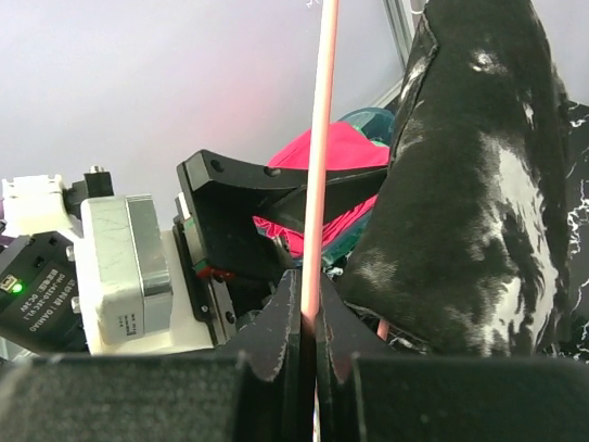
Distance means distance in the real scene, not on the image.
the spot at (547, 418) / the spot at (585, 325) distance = 68.3 cm.
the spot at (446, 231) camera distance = 17.9 cm.
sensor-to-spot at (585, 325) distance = 57.4 cm.
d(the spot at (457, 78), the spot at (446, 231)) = 8.2 cm.
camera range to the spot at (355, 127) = 90.6 cm.
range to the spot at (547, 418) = 3.0 cm.
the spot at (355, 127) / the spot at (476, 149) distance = 73.6 cm.
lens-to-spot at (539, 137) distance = 20.7 cm.
